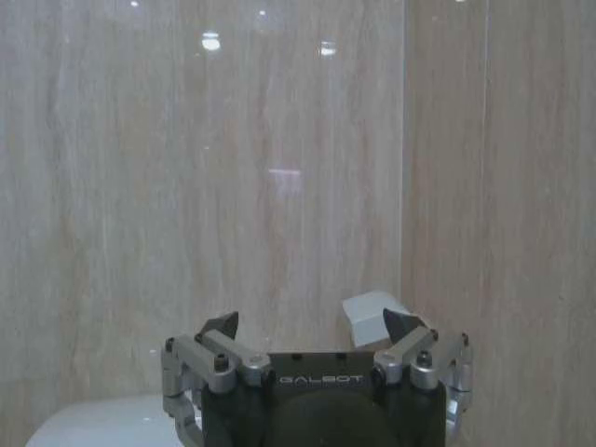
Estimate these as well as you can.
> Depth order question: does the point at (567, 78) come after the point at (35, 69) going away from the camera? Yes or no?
no
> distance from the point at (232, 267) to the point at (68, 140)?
They're about 14.4 in apart.
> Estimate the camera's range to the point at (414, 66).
Roughly 23.9 in.
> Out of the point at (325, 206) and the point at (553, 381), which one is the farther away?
Looks like the point at (325, 206).
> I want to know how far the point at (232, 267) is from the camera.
I'd say 24.4 in.
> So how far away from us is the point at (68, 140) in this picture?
Approximately 22.8 in.
